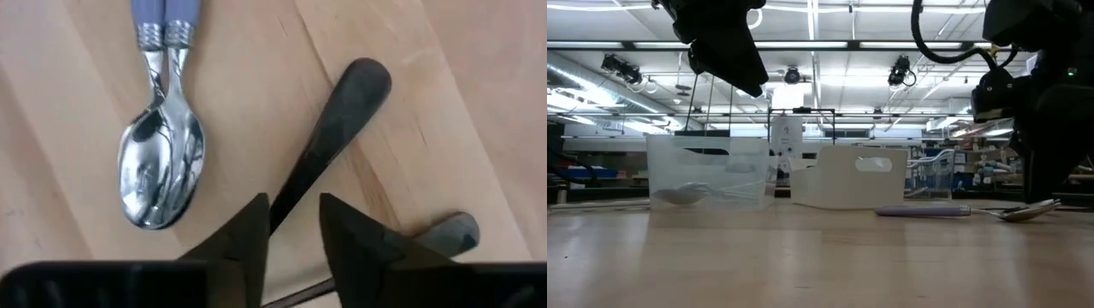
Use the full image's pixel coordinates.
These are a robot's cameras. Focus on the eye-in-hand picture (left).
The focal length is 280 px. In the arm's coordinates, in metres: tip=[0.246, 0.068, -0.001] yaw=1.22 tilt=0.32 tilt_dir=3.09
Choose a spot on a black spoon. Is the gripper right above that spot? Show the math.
Black spoon: at (329, 133)
Going straight down, the gripper lands at: (299, 199)
Gap right in the picture ≈ 0.011 m
Gap up in the picture ≈ 0.028 m
Picture right, in the arm's axes = (cos(yaw), sin(yaw)) = (cos(1.22), sin(1.22)) = (0.344, 0.939)
Picture up, in the arm's axes = (-sin(yaw), cos(yaw)) = (-0.939, 0.344)
Move = gap right × picture right + gap up × picture up = 0.011 × (0.344, 0.939) + 0.028 × (-0.939, 0.344) = (-0.023, 0.020) m
Target = tip + move = (0.246, 0.068) + (-0.023, 0.020) = (0.223, 0.088) m
Distance to move = √((-0.023)² + 0.020²) = 0.030 m
Lined up (within 0.02 m)? 0.030 ≥ 0.02, so no
